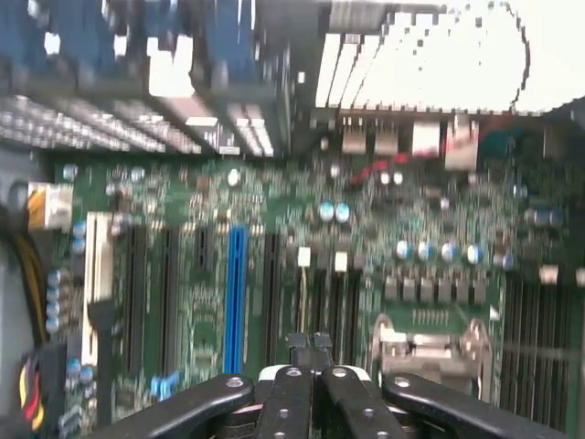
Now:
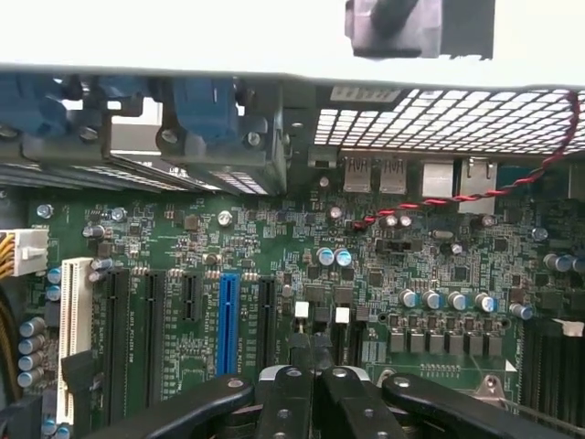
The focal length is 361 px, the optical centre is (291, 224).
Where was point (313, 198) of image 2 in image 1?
[314, 158]
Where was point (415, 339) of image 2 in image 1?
[407, 290]
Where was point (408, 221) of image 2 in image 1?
[400, 178]
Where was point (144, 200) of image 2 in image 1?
[160, 162]
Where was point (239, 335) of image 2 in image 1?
[247, 285]
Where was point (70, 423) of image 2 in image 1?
[94, 364]
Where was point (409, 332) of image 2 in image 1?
[402, 283]
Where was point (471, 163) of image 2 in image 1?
[455, 123]
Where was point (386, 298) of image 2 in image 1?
[380, 251]
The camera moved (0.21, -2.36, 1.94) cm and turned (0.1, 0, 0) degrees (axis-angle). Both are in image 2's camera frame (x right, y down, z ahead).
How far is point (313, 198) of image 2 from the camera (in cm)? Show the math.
Same point in image 1: (314, 158)
Lens distortion: small
With the camera's turn undone = (314, 158) rotated by (-0.1, 0, 0) degrees = (314, 159)
Disparity in y = 159 − 198 = -39 px
Pixels from centre = 159 − 224 = -65 px
Depth = (focal length × move down − pixels from centre × move ahead) / disparity = (361 × (-2.36) − (-65) × 1.94) / (-39) = (-851.96 − (-126.1)) / (-39) = -725.86 / (-39) = 18.6 cm
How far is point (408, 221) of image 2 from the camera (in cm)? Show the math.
Same point in image 1: (400, 178)
Lens distortion: small
With the camera's turn undone = (400, 178) rotated by (-0.1, 0, 0) degrees = (400, 179)
Disparity in y = 179 − 221 = -42 px
Pixels from centre = 179 − 224 = -45 px
Depth = (focal length × move down − pixels from centre × move ahead) / disparity = (361 × (-2.36) − (-45) × 1.94) / (-42) = (-851.96 − (-87.3)) / (-42) = -764.66 / (-42) = 18.2 cm
